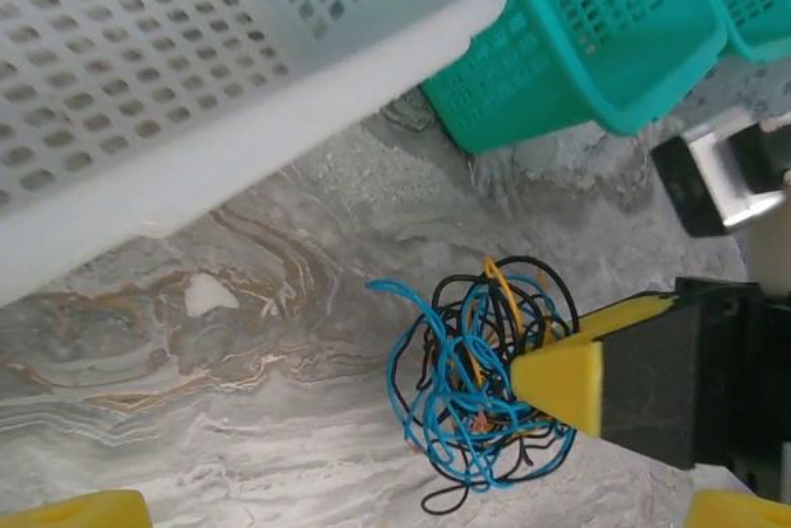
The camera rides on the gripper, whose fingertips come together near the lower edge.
how far sideways is the teal basket at (570, 56) from the tool tip
Answer:
The side offset from the fingertips to the teal basket at (570, 56) works out to 2.7 inches right.
how far sideways is the white basket at (122, 109) from the tool tip
Answer:
The side offset from the fingertips to the white basket at (122, 109) works out to 4.7 inches left.
how much further does the gripper need to advance to be level with the teal basket at (570, 56)
Answer:
Moving straight along its axis, the tool tip reaches the level of the teal basket at (570, 56) after 7.8 inches.
To get the white basket at (122, 109) straight ahead of the gripper, up or down in its camera view?
Answer:
As shown by the wrist cam, the gripper reaches the white basket at (122, 109) in aim by moving up.
camera to the white basket at (122, 109) distance pls
Answer:
Relative to the camera, the white basket at (122, 109) sits at a depth of 8.4 inches.
